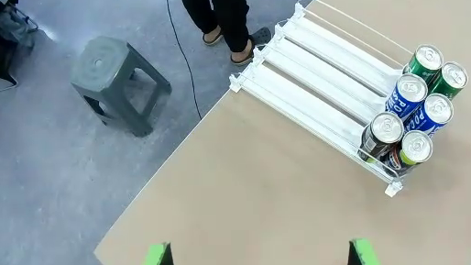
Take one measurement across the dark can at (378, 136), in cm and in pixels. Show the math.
True size ≈ 5.1 cm
Edge pixels: (367, 125), (390, 148)
Apparent size = sqrt((390 - 367)^2 + (148 - 125)^2) = 33 px
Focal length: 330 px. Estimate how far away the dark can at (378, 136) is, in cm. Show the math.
Distance = focal length * true size / apparent size = 330 * 5.1 / 33 = 51.0 cm
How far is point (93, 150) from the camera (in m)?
1.65
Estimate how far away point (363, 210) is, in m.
0.57
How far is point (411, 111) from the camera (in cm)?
50.0
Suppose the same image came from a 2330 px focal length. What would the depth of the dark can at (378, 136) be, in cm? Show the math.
Distance = focal length * true size / apparent size = 2330 * 5.1 / 33 = 360.1 cm
